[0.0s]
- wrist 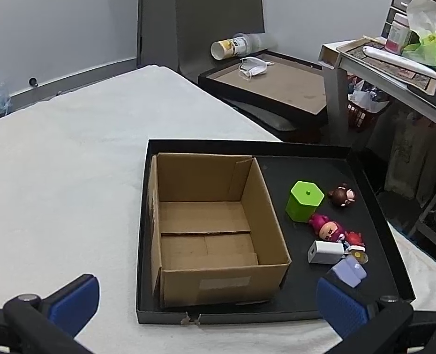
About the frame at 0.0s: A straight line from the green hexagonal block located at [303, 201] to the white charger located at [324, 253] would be nine centimetres long.
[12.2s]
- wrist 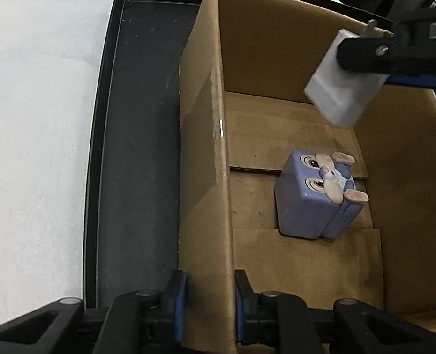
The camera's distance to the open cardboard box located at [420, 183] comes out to twenty centimetres.
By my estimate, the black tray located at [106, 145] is twenty-three centimetres from the camera.
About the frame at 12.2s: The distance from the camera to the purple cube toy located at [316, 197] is twenty centimetres.
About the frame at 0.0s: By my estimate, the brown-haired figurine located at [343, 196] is fifty-nine centimetres from the camera.
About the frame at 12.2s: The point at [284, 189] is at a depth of twenty-two centimetres.
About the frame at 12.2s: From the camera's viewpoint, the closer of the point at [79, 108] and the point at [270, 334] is the point at [270, 334].
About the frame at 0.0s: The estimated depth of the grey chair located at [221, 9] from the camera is one hundred seven centimetres.
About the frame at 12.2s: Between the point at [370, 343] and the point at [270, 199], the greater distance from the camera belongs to the point at [270, 199].
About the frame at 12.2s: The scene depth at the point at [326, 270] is twenty-two centimetres.
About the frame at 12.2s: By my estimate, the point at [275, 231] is twenty-two centimetres from the camera.
